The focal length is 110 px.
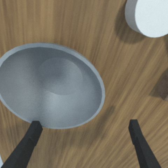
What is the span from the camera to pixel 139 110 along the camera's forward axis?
0.175 metres

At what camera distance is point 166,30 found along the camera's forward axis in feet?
0.275

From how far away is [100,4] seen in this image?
0.336 ft

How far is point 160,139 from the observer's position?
22.0cm

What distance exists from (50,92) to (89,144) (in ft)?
0.499

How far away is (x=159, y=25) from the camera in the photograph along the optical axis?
3.24 inches

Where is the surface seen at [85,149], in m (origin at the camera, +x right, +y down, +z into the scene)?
(0.003, 0.143, 0.247)

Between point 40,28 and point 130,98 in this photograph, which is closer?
point 40,28

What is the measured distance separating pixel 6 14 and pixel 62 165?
33.2 centimetres

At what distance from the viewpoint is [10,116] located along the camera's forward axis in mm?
195

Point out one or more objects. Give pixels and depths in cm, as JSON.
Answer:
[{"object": "cylinder", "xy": [155, 15], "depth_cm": 7.9}, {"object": "bowl", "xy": [49, 85], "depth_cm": 15.1}]

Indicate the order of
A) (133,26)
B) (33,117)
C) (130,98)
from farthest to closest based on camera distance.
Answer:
(130,98) → (33,117) → (133,26)

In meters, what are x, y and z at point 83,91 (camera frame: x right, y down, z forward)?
(0.000, 0.009, 0.148)

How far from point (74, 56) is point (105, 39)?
0.038 m

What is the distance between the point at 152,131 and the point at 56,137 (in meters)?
0.187

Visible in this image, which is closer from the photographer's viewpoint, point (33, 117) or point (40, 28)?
point (40, 28)

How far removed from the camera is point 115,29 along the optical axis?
0.113 m

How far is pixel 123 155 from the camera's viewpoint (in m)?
0.261
